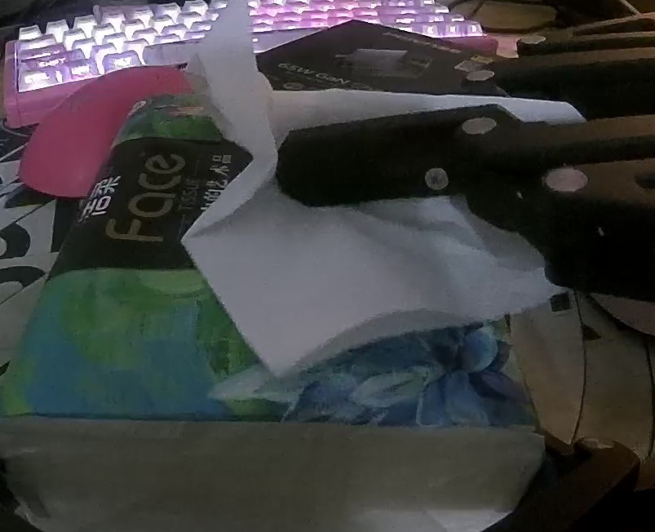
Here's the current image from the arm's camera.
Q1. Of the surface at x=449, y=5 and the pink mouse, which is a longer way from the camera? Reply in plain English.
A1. the surface at x=449, y=5

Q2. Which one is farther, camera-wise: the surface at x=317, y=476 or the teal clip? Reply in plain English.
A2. This image doesn't seem to have a teal clip in it.

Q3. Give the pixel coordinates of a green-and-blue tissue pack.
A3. x=247, y=350

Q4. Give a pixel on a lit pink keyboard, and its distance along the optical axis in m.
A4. x=173, y=29, 0.34 meters

